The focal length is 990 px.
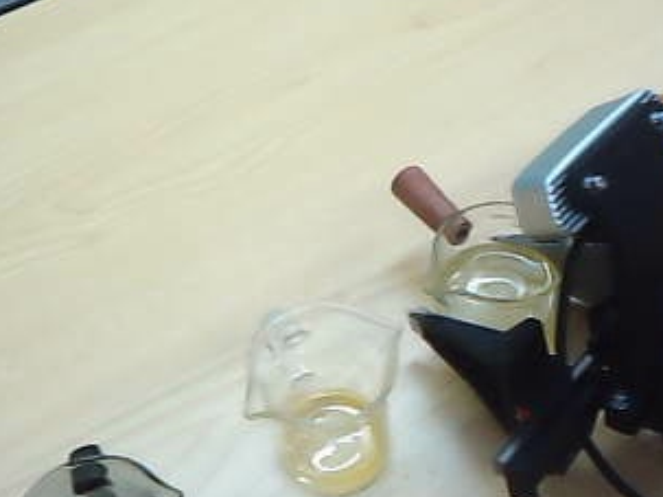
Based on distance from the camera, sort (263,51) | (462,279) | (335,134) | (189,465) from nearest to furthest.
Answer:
(189,465)
(462,279)
(335,134)
(263,51)

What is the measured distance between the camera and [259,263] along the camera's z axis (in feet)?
1.691

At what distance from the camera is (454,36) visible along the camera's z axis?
0.629m

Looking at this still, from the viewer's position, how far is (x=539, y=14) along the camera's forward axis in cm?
63.6

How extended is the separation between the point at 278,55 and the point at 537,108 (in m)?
0.166

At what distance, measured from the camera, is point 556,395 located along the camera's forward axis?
0.384 m

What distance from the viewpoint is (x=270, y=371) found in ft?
1.539

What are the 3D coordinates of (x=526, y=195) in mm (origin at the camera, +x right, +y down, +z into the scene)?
(68, -18, 350)

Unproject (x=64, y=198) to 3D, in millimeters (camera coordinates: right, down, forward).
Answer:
(-151, -29, 557)

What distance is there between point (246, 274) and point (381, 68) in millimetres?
178

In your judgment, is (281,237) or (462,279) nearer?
(462,279)

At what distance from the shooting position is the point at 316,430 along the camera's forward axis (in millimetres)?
445

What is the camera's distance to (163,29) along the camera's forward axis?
65.6 centimetres

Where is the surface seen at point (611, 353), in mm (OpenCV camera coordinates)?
(107, 40, 385)

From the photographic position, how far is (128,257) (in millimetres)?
524

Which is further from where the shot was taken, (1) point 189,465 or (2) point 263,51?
(2) point 263,51

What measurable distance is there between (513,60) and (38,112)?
294 millimetres

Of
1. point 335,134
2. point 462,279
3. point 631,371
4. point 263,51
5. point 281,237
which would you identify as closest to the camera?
point 631,371

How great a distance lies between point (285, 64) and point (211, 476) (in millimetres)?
287

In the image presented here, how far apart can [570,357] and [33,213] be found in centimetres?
30.4

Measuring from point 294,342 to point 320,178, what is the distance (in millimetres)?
112

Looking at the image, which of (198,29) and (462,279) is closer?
(462,279)

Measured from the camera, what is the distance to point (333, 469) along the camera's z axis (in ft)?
1.418
